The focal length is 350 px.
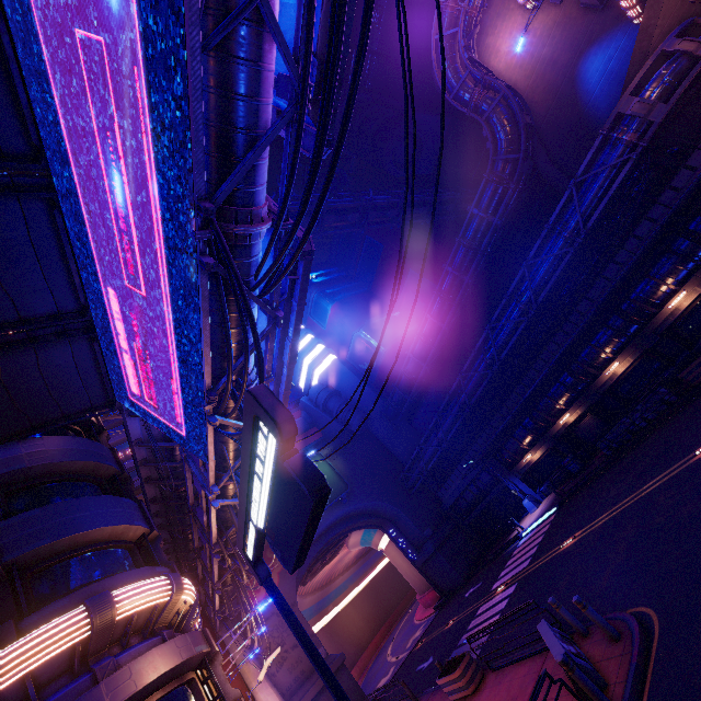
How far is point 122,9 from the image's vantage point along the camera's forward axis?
5.13m

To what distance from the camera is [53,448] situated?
1266 centimetres

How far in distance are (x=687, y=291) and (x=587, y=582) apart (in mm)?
15985

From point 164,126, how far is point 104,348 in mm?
7879

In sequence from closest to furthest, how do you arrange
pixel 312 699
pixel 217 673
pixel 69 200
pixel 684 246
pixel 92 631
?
pixel 69 200
pixel 92 631
pixel 217 673
pixel 684 246
pixel 312 699

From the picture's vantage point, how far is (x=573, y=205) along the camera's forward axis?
2075 cm

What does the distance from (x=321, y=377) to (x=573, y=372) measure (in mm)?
30479

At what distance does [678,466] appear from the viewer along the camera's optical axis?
12.9 meters

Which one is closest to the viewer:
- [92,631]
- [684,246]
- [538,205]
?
[92,631]

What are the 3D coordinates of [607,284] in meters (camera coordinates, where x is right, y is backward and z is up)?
(15.43, -21.06, 3.98)

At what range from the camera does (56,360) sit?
11.2 metres

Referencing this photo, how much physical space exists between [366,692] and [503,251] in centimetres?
5078

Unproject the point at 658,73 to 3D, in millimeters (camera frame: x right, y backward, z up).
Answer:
(15243, -17328, 13673)

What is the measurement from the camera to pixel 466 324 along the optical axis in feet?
138

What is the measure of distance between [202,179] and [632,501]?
1843 centimetres

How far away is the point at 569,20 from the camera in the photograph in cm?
2527

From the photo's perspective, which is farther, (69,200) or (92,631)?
(92,631)

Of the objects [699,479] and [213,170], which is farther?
[699,479]

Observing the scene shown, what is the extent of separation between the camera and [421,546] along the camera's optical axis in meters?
35.9

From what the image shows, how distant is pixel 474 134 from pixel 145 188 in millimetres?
54134

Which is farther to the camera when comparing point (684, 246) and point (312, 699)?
point (312, 699)

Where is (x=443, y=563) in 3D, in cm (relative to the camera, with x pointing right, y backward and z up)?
(887, -3359, -2042)

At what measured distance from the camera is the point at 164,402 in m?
10.8
